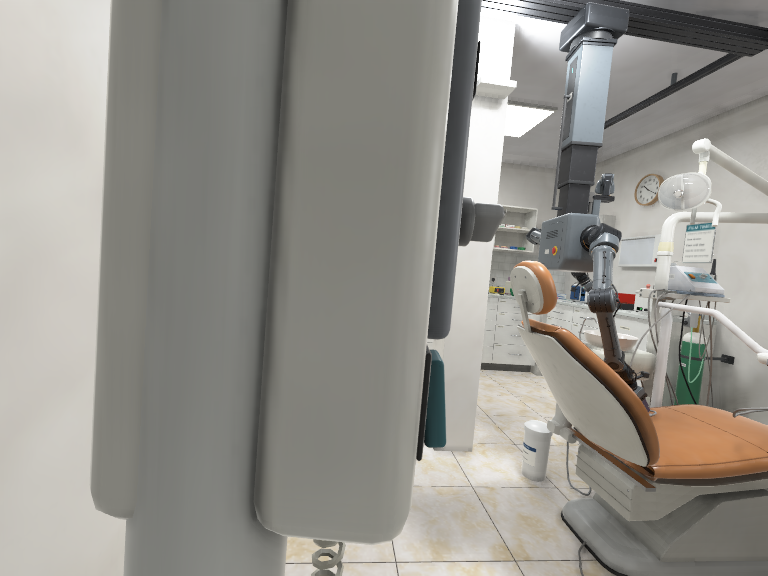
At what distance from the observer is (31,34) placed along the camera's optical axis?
0.457 meters

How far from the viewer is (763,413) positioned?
7.993ft

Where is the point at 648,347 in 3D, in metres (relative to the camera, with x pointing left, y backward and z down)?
(-1.431, -1.938, 0.322)

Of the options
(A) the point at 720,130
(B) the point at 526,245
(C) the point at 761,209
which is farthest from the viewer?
(B) the point at 526,245

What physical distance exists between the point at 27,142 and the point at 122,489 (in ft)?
1.901

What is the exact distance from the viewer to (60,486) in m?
0.569

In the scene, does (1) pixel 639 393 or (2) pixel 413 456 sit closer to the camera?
(2) pixel 413 456

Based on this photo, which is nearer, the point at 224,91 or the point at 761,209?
the point at 224,91

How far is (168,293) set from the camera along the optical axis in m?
0.101

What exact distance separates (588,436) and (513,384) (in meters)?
2.306

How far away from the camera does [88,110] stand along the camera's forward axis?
1.855ft

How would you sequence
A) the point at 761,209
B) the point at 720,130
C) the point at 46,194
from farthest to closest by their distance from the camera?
the point at 720,130 > the point at 761,209 > the point at 46,194

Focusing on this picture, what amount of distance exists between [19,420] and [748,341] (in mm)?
2269

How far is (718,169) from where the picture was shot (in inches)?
112.74

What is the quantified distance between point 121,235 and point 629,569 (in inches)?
74.29

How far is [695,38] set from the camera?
6.147ft

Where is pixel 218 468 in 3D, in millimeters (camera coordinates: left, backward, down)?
(49, -106, 53)

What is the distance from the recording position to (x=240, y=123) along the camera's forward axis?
0.330ft

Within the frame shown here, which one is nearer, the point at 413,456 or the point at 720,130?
the point at 413,456

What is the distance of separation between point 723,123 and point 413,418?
4.076 meters

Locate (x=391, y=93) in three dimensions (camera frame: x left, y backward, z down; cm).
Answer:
(-0.2, -10.0, -5.4)

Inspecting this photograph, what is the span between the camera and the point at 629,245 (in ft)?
11.924

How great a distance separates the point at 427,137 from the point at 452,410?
223.2cm
